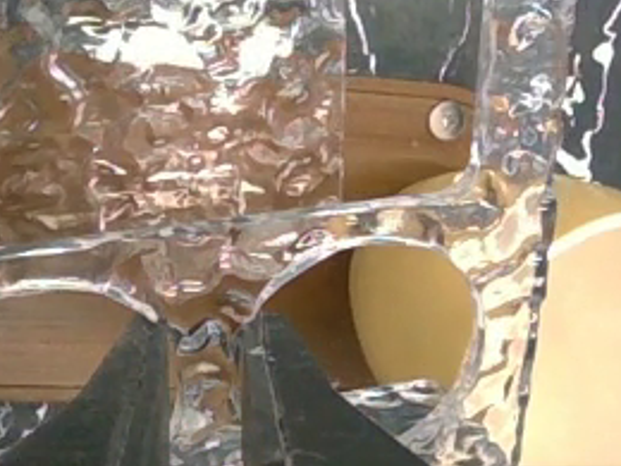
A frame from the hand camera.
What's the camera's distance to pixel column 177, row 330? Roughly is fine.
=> 14 centimetres
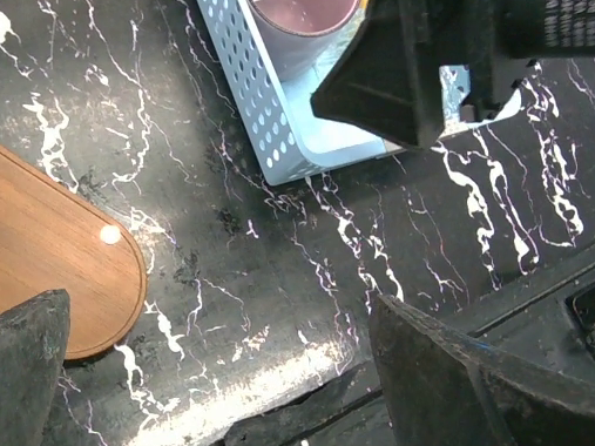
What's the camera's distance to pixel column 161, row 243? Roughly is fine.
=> 37 centimetres
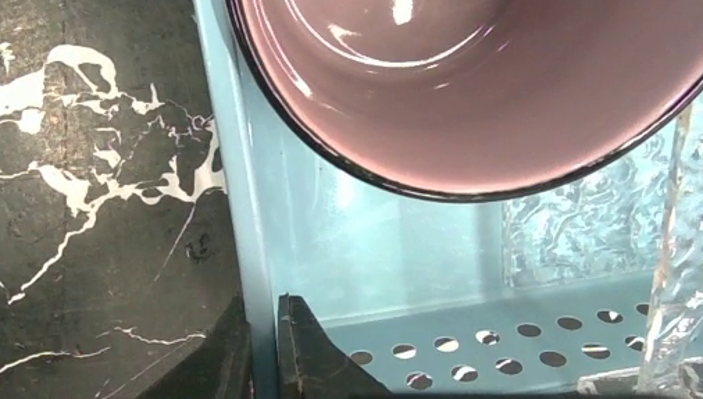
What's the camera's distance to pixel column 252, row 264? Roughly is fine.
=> 12 centimetres
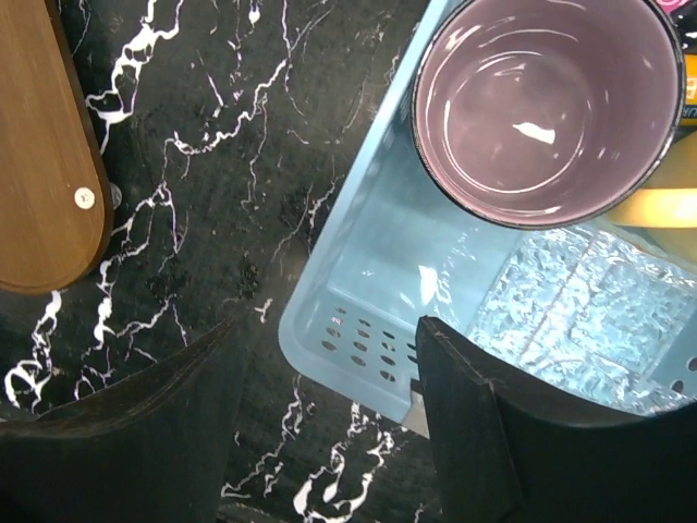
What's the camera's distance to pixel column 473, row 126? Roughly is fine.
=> 24 centimetres
